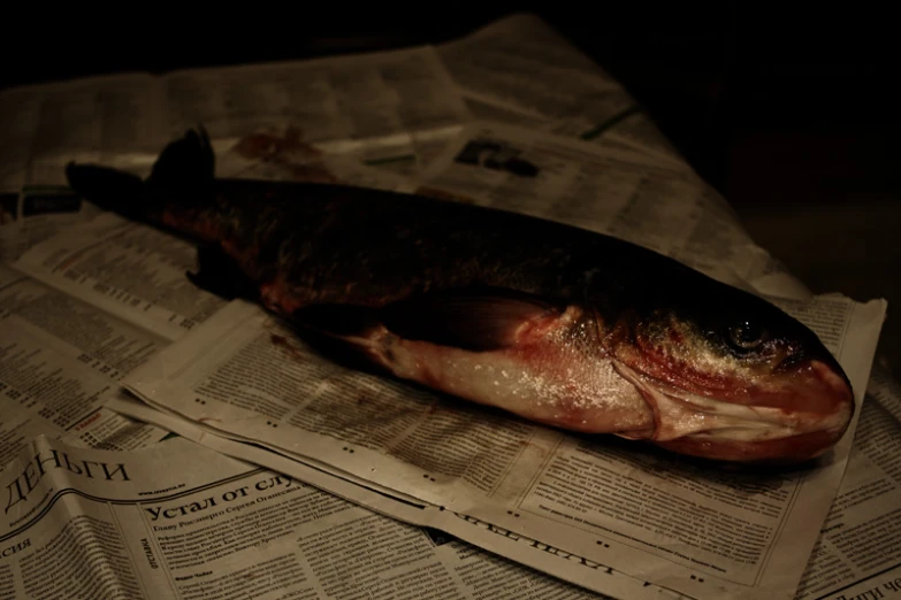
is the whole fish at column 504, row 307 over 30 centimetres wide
nope
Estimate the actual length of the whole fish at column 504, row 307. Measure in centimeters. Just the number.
53.0
